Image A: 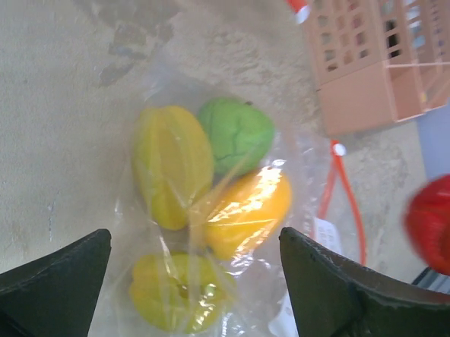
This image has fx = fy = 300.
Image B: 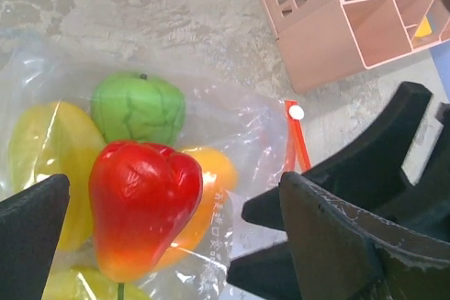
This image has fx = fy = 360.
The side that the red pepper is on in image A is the right.
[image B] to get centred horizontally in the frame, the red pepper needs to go right.
